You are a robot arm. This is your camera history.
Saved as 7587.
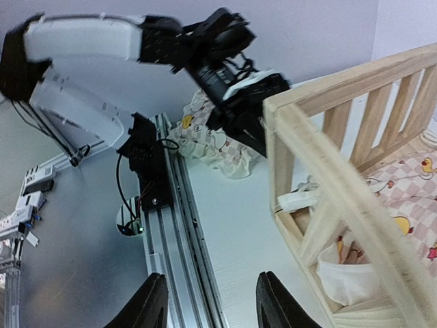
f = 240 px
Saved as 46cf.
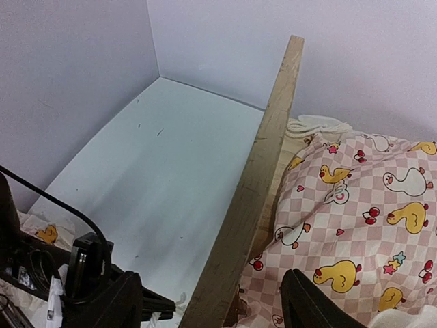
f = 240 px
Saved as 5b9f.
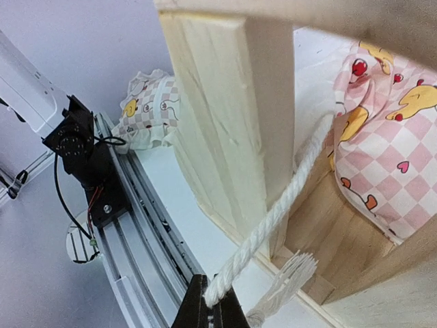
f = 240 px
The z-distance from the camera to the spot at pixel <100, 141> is 17.2 in.
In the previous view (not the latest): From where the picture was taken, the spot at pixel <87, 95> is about 19.8 in away.
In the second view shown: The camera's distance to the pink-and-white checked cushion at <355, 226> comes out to 8.5 in.
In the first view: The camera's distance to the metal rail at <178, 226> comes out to 17.9 in.
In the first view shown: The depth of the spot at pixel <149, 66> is 21.1 in.
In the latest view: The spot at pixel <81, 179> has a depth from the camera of 13.4 in.
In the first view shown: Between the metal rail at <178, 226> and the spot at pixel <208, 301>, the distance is 6.4 in.
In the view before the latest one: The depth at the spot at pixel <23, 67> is 12.6 in.
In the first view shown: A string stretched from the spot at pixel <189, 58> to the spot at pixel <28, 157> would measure 26.9 in.
